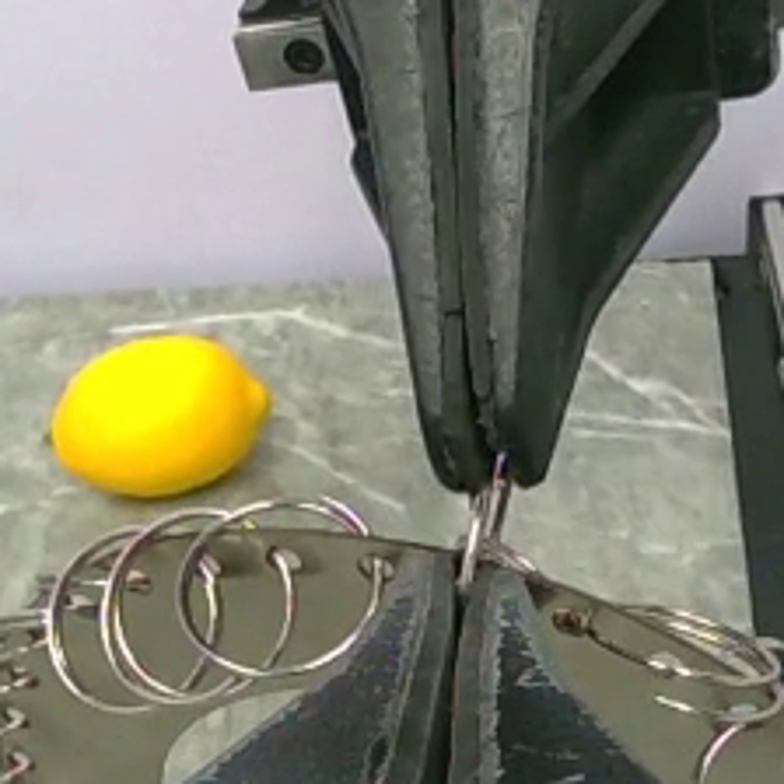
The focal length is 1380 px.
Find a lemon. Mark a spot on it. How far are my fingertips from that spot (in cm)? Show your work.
Where the fingertips would meet: pixel (469, 598), depth: about 14.9 cm
Lemon: pixel (159, 418), depth: about 56.1 cm
Forward = object depth - fingertip depth = 56.1 - 14.9 = 41.2 cm
Right of the fingertips: about -14.3 cm
Down from the fingertips: about -2.5 cm
Distance = sqrt(forward^2 + right^2 + down^2) = sqrt(41.2^2 + (-14.3)^2 + (-2.5)^2) = 43.7 cm
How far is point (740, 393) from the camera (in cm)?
62.0
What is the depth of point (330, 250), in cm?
77.8
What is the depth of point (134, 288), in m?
0.797
